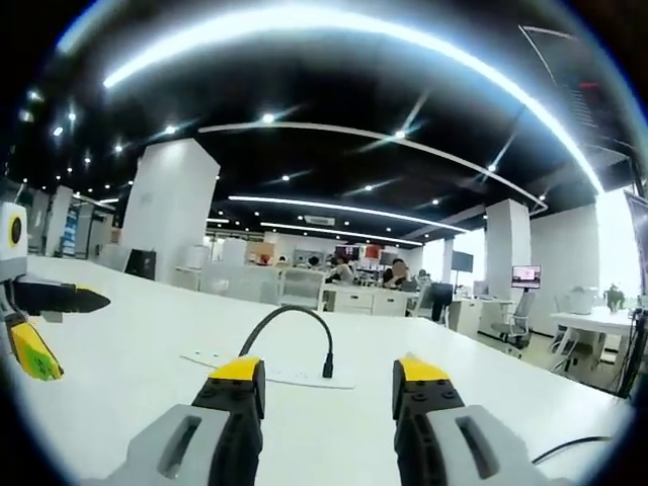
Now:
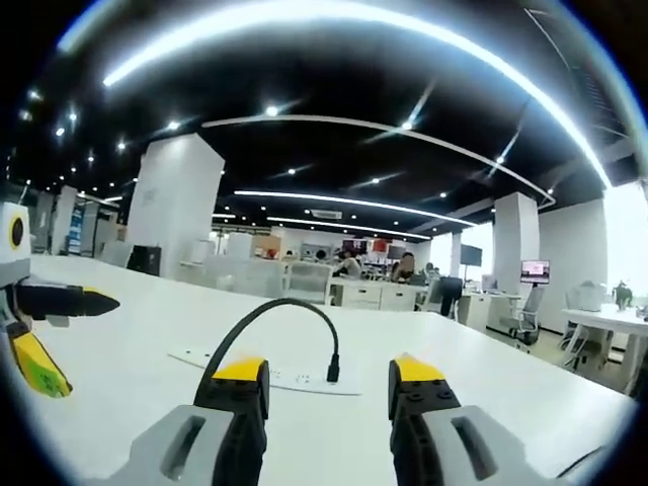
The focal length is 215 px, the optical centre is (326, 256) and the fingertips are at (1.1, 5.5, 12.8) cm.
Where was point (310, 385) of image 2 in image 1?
[307, 380]
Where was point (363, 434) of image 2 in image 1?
[357, 425]
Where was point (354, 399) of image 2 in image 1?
[348, 392]
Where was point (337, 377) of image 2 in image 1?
[332, 373]
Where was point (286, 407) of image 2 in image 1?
[284, 400]
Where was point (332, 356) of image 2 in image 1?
[327, 355]
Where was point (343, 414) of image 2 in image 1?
[338, 404]
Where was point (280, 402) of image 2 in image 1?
[279, 395]
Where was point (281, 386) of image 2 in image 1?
[279, 380]
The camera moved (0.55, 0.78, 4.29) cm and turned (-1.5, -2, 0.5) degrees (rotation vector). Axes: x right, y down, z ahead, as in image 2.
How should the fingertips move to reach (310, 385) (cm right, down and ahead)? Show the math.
Same point in image 1: (307, 380)
Lens distortion: significant, but it mostly cancels in the depth
With the camera's turn undone = (307, 380) rotated by (1.5, 2, -0.5) degrees = (316, 372)
Disparity in y = 372 - 385 = -13 px
Pixels from centre = 372 - 256 = 116 px
Depth = (focal length * move down - pixels from centre * move ahead) / disparity = (215 * 0.78 - 116 * 4.29) / (-13) = (167.7 - 497.64) / (-13) = -329.94 / (-13) = 25.4 cm
Right of the camera ~ -2.2 cm
Down from the camera ~ 17.4 cm
From the fingertips = (right, down, depth) - fingertips = (-2.2, 17.4, 25.4) - (1.1, 5.5, 12.8) = (-3.3, 11.9, 12.6) cm
If I closed now, would that point be between the fingertips? no
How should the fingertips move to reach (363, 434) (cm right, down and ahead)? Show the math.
Same point in image 1: (357, 425)
Lens distortion: too large to triangulate
Depth by eye ~ 16.3 cm
Right of the camera ~ 3.9 cm
Down from the camera ~ 18.4 cm
From the fingertips = (right, down, depth) - fingertips = (3.9, 18.4, 16.3) - (1.1, 5.5, 12.8) = (2.8, 12.9, 3.5) cm
If I closed now, would that point be between the fingertips? no
